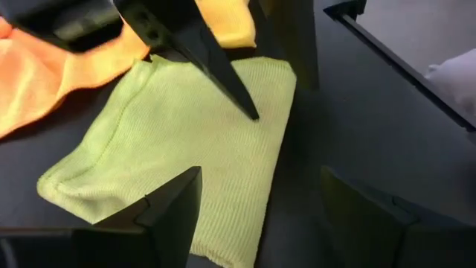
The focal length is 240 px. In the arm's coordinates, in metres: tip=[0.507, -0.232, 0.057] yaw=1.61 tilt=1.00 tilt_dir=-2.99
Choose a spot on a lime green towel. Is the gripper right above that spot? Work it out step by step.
Lime green towel: pixel (169, 126)
Where the gripper would land: (271, 214)
Error right in the picture ≈ -0.074 m
Error up in the picture ≈ 0.071 m
Picture right, in the arm's axes = (cos(yaw), sin(yaw)) = (cos(1.61), sin(1.61)) = (-0.039, 0.999)
Picture up, in the arm's axes = (-sin(yaw), cos(yaw)) = (-0.999, -0.039)
Move = error right · picture right + error up · picture up = -0.074 · (-0.039, 0.999) + 0.071 · (-0.999, -0.039) = (-0.068, -0.077) m
Target = tip + move = (0.507, -0.232) + (-0.068, -0.077) = (0.439, -0.309) m
Length of the move = √((-0.068)² + (-0.077)²) = 0.103 m
Lined up (within 0.02 m)? 0.103 ≥ 0.02, so no
